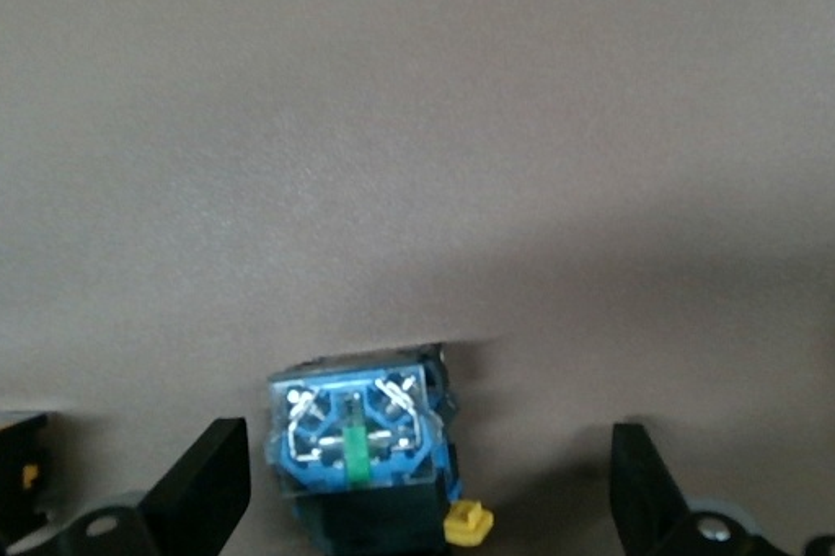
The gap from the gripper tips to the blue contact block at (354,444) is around 0.04 m.
